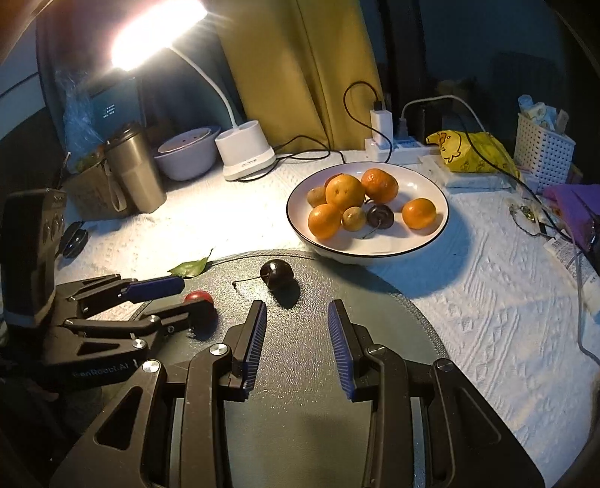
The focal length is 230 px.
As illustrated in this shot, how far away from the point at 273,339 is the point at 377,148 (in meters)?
0.321

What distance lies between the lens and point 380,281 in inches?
7.42

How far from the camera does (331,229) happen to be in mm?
220

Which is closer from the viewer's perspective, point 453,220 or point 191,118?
point 453,220

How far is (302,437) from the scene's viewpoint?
4.33 inches

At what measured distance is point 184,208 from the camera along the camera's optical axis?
35.2cm

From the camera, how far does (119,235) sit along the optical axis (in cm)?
33.4

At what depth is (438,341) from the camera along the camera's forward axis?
0.450 feet

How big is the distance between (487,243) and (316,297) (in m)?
0.196

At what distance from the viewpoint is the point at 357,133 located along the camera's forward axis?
1.250ft

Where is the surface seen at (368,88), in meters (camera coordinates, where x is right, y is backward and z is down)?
(0.117, -0.305, -0.259)

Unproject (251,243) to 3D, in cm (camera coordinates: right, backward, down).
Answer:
(-5.2, -25.9, -0.2)

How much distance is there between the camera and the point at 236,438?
0.113 metres

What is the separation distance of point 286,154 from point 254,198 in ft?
0.516

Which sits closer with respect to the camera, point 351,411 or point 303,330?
point 351,411

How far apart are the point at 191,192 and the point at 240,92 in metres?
0.214

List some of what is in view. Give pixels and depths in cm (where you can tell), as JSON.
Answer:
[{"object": "dark cherry", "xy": [276, 275], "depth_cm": 18.7}, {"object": "tomato", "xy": [199, 298]}]

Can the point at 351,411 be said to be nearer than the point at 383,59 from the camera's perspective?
Yes
